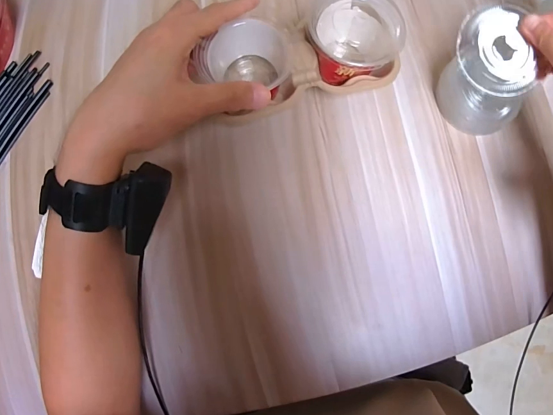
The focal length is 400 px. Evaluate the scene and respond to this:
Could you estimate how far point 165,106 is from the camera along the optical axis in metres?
0.277

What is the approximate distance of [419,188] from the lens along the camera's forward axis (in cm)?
41.7

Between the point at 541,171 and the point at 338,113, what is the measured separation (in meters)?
0.271

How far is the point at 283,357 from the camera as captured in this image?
0.389 meters

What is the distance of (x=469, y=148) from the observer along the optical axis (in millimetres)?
423

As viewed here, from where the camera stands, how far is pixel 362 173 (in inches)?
16.57

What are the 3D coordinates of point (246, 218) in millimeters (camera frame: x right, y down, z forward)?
(-32, 12, 410)

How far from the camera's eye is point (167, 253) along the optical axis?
40.0cm

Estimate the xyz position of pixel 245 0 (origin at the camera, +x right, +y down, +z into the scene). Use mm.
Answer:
(-36, -183, 320)

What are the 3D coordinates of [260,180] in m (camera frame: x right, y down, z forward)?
(-0.017, -0.028, 0.416)

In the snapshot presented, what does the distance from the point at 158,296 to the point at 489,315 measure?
1.193ft

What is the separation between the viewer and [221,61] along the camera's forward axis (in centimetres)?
37.1

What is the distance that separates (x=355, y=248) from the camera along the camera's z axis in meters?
0.408

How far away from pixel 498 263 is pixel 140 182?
383 millimetres

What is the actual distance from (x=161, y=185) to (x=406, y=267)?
26.4 cm

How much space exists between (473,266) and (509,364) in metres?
0.885

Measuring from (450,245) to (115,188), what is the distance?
1.124ft

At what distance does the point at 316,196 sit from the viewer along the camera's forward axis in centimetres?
41.7
